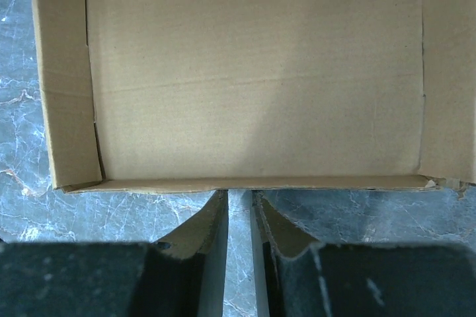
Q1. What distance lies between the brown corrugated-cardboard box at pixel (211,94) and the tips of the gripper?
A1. 61mm

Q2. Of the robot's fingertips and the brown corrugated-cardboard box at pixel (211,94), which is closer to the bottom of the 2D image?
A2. the robot's fingertips

